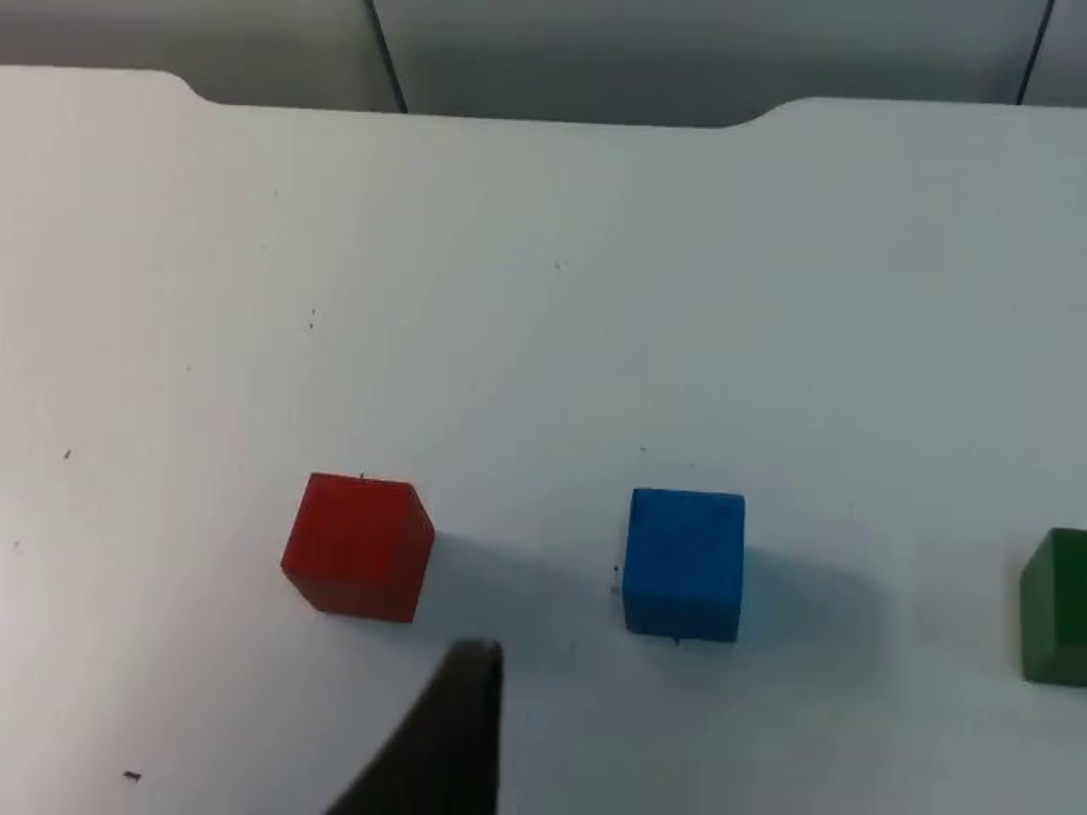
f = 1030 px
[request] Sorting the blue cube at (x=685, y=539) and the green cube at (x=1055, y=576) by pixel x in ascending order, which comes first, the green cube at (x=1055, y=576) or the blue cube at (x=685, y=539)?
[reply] the blue cube
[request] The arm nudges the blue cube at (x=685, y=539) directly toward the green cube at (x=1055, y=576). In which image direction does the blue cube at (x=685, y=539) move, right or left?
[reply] right
